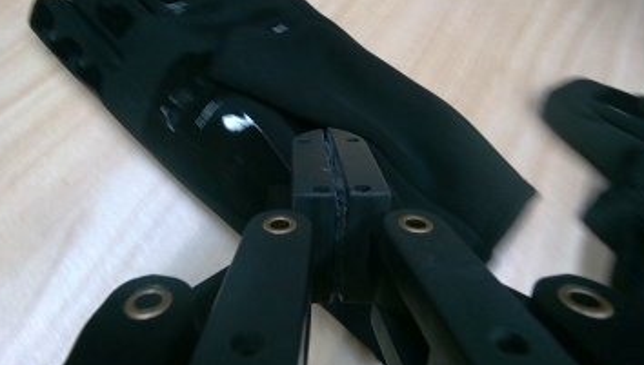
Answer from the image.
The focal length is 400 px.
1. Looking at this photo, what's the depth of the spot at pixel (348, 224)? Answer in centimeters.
The depth of the spot at pixel (348, 224) is 8.6 centimeters.
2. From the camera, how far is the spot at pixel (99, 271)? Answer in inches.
The distance between the lens and the spot at pixel (99, 271) is 4.9 inches.
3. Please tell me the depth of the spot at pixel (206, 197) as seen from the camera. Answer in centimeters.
From where the picture was taken, the spot at pixel (206, 197) is about 13.4 centimeters away.
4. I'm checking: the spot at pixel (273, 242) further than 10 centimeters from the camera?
no
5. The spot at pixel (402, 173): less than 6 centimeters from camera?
no
